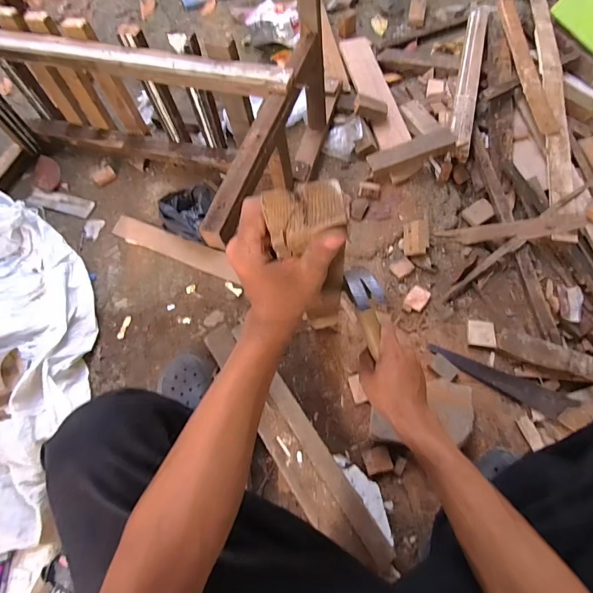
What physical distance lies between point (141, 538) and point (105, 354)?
0.727 m

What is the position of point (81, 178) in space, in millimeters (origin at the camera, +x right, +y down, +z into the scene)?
(-660, -369, 1163)

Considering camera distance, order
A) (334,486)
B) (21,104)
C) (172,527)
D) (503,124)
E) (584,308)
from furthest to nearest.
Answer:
(21,104) > (503,124) > (584,308) > (334,486) > (172,527)

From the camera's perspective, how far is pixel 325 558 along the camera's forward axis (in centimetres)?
43.8

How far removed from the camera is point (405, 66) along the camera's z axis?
1.193 m

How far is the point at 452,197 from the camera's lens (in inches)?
40.39

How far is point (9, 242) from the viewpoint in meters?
1.032

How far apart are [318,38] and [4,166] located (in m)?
1.013

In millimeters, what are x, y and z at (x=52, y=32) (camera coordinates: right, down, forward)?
(-589, -644, 889)

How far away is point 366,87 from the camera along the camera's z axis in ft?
3.853

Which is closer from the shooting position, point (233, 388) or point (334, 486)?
point (233, 388)

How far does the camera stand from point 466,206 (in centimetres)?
101.5

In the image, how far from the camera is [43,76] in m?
1.055

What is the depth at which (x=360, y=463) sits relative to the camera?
2.683 feet

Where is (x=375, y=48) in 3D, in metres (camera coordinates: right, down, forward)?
(0.282, -0.874, 1.252)

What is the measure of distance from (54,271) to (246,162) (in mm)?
630

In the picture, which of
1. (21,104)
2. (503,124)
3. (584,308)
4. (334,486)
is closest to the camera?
(334,486)

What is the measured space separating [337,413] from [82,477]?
594mm

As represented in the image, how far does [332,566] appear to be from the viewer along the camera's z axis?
0.435 m

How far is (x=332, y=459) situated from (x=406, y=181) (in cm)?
74.1

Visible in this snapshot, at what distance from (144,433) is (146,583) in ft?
0.384

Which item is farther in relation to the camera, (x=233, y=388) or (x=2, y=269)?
(x=2, y=269)

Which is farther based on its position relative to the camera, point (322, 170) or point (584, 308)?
point (322, 170)
